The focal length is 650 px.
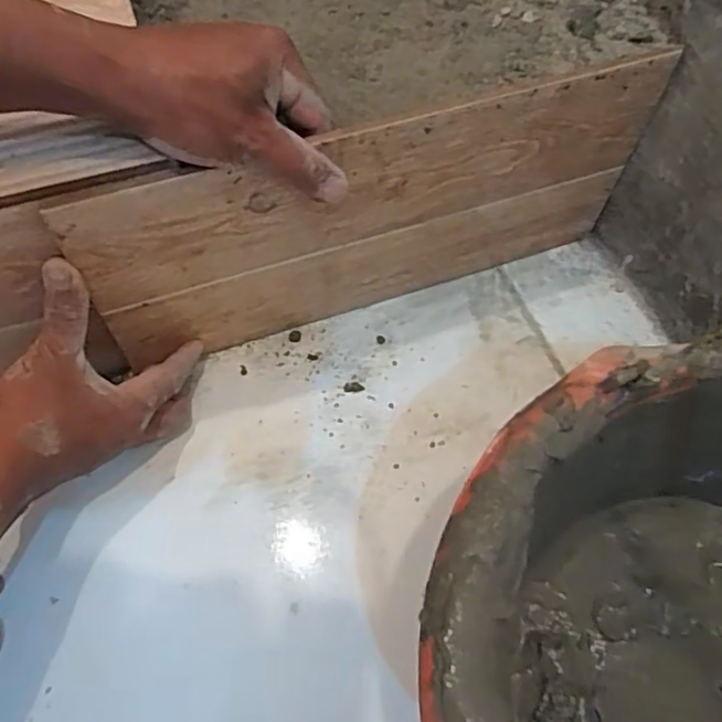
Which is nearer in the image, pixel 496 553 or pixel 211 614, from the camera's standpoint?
pixel 496 553

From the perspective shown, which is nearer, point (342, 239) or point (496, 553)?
point (496, 553)

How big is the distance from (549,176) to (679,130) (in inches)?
3.54

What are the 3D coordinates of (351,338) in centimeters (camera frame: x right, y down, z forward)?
(-0.8, -1.8, 52.6)

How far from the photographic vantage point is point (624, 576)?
14.29 inches

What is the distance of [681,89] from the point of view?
439 millimetres

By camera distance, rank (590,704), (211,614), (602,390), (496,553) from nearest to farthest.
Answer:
(496,553) → (602,390) → (590,704) → (211,614)

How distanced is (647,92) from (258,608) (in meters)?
0.429

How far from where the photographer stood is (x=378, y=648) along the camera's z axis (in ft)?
1.362

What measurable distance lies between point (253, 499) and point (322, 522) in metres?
0.052

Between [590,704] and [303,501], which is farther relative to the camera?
[303,501]

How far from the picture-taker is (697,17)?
40.9 cm

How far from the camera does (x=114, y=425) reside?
0.396 m

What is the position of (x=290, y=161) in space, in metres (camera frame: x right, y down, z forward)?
(-0.038, -0.108, 0.354)

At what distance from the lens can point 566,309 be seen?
54.4 cm

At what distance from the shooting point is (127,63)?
30.1 centimetres

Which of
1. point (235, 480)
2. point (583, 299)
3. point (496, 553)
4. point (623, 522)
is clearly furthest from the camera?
point (583, 299)

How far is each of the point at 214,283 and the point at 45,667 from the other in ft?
0.863

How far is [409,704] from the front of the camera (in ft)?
1.307

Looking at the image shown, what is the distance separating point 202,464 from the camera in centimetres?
47.1

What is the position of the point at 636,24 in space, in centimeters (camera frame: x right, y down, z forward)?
(19.2, -23.4, 45.5)

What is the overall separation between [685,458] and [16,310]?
40.5 centimetres

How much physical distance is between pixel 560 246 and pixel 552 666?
1.185 feet
